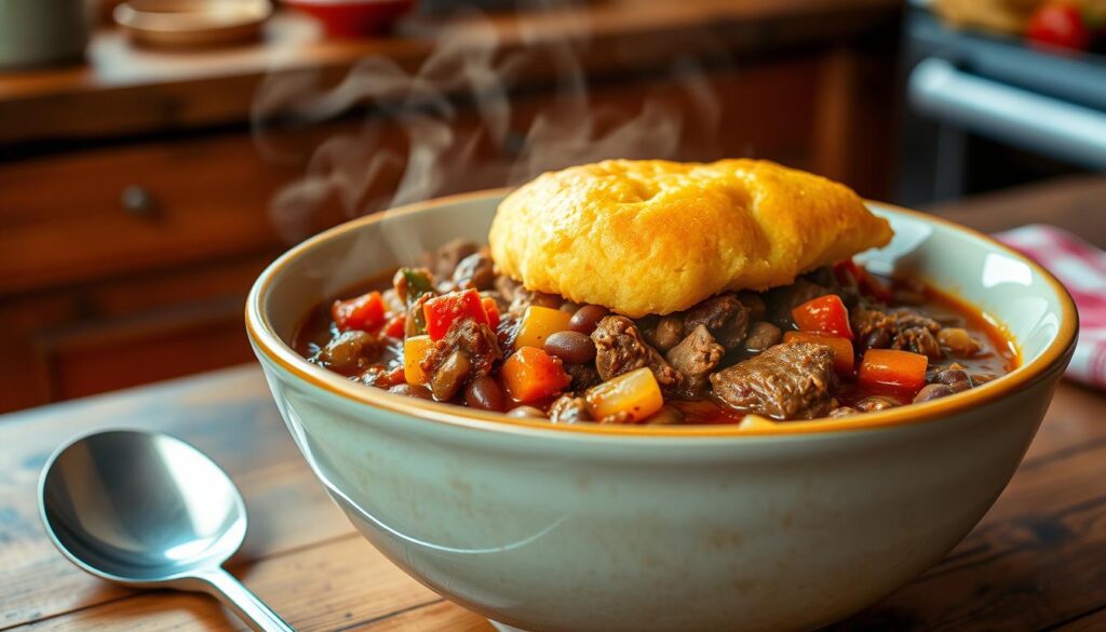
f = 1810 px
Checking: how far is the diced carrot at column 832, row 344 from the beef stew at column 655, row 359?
4.5 centimetres
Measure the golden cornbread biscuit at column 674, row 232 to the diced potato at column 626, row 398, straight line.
4.0 centimetres
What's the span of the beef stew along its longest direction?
16.4 centimetres
